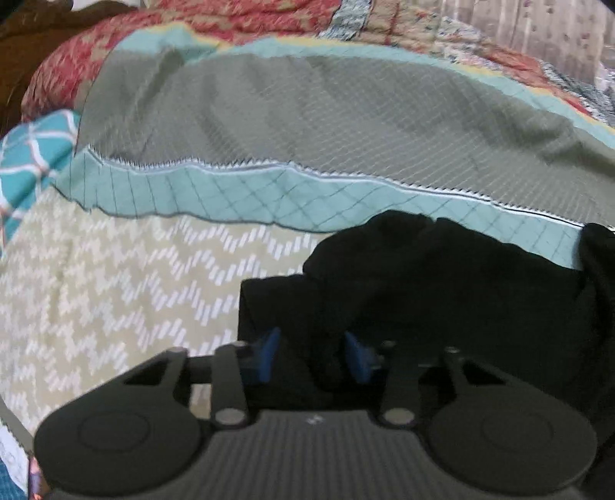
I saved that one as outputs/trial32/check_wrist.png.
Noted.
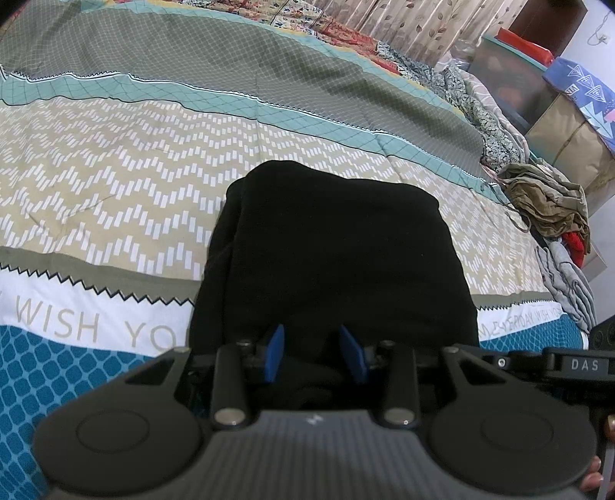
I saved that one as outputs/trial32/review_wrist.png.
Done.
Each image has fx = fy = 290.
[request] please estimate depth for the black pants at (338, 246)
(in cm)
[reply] 17.0 centimetres
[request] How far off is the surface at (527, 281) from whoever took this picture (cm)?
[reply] 38.2 centimetres
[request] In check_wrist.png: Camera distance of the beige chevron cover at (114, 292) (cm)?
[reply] 20.4 centimetres
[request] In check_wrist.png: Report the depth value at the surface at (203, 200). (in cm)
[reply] 27.5 centimetres
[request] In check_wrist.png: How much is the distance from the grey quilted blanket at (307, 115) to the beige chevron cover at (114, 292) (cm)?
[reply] 31.4 centimetres
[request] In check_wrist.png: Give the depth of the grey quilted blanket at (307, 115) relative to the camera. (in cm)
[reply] 35.0 centimetres
